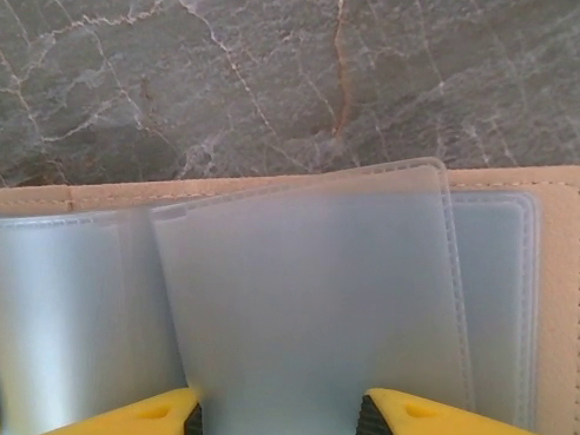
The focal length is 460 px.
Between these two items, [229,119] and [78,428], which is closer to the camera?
[78,428]

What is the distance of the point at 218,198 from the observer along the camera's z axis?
0.287 ft

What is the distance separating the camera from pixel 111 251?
9.2 centimetres

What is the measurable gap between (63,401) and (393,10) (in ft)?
0.34

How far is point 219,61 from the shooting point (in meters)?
0.09

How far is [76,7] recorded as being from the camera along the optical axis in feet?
0.32

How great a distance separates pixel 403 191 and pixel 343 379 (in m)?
0.04

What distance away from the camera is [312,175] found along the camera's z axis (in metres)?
0.09

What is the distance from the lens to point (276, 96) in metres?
0.09

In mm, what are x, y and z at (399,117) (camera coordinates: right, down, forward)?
(20, -19, 87)

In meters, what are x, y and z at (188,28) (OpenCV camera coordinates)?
(-0.020, -0.037, 0.092)

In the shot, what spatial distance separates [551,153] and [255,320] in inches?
2.44

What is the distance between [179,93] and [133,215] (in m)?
0.03

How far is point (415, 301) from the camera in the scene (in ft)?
0.27

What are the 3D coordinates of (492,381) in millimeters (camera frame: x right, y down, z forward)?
(37, 30, 82)

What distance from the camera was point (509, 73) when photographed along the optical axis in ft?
0.27

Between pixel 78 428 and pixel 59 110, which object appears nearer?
pixel 78 428

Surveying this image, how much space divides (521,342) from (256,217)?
5.2cm

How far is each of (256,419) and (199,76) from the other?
69mm

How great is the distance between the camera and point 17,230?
9.4cm
